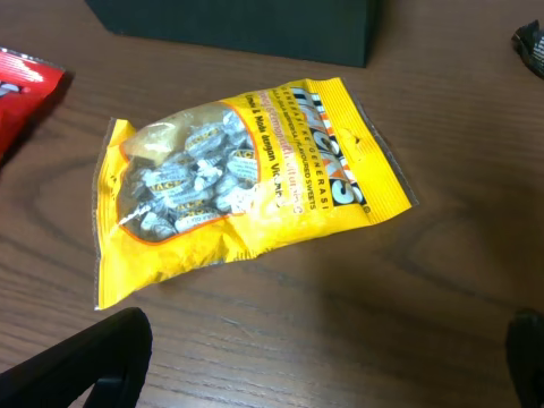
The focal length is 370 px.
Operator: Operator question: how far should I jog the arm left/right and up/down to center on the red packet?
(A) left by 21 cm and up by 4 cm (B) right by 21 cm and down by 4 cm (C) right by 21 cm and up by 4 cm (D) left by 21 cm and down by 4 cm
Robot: (A)
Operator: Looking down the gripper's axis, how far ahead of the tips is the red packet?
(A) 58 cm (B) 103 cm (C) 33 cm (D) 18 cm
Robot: (D)
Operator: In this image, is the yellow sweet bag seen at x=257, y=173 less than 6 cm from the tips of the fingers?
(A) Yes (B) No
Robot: (B)
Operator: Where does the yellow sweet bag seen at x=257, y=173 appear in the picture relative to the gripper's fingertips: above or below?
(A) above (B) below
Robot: (A)
